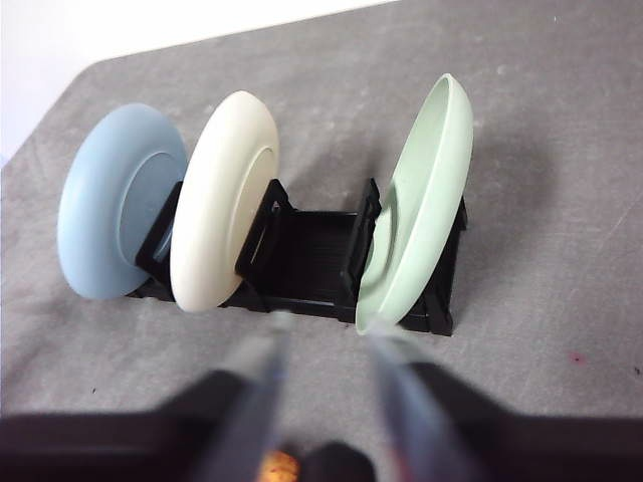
Query: to bring the blue plate near (131, 161) to the pale green plate near (414, 223), closer to camera or farther from camera?
Result: Closer
Query: hand left of the pale green plate near (414, 223)? Answer yes or no.
Result: Yes
Query: Would the gripper be described as being to the right of the blue plate near (131, 161)? Answer yes or no.
Result: Yes
